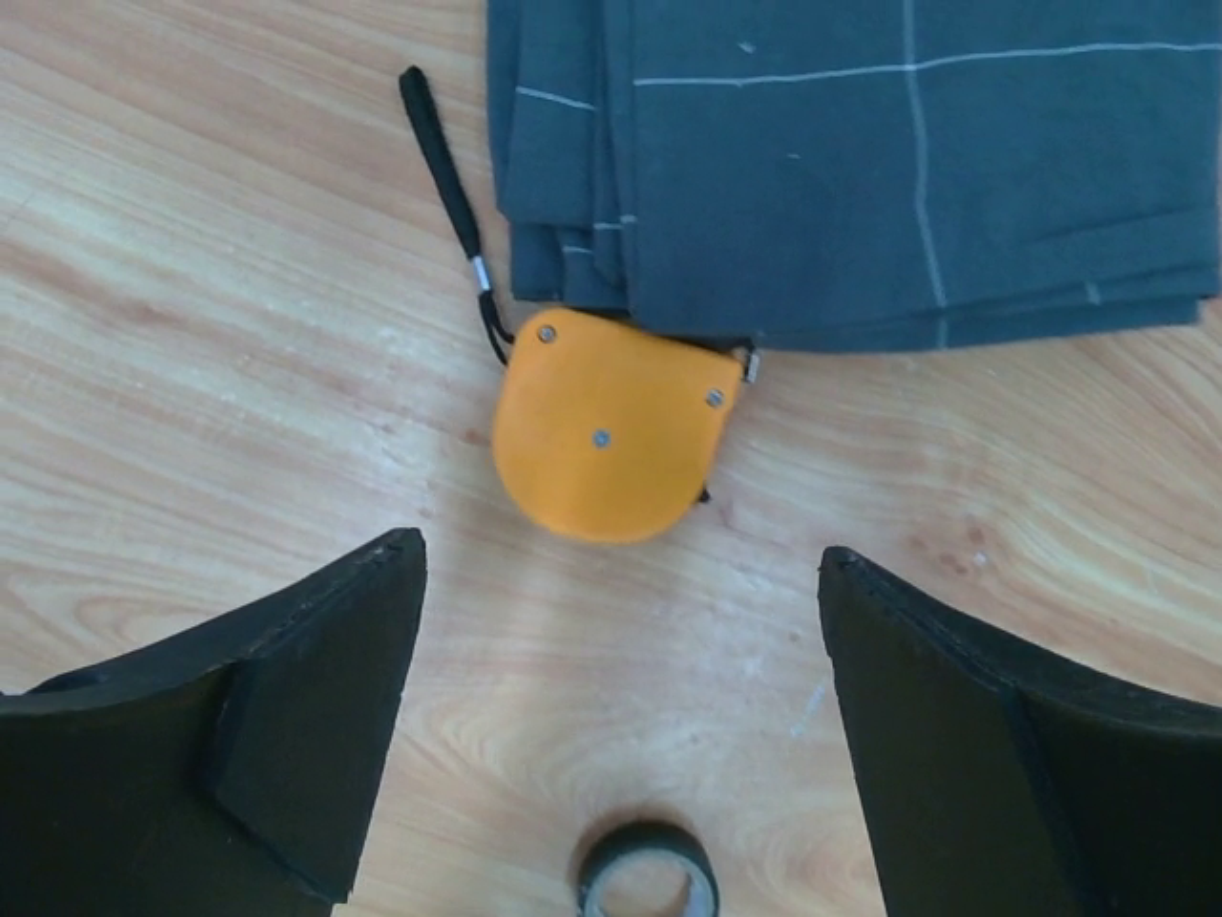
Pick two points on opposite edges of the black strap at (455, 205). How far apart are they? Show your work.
Physical span ≈ 7.6 cm
Endpoints: (407, 70), (504, 343)
Span in the image = √((504 - 407)² + (343 - 70)²) = 290 px
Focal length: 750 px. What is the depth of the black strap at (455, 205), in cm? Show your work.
Distance from the camera = focal length · physical span / span in the image = 750 · 7.6 / 290 = 19.7 cm
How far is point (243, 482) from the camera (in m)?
0.21
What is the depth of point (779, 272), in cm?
18.6
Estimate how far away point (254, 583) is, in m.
0.21
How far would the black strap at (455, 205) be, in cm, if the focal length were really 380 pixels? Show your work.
Distance from the camera = focal length · physical span / span in the image = 380 · 7.6 / 290 = 10.0 cm
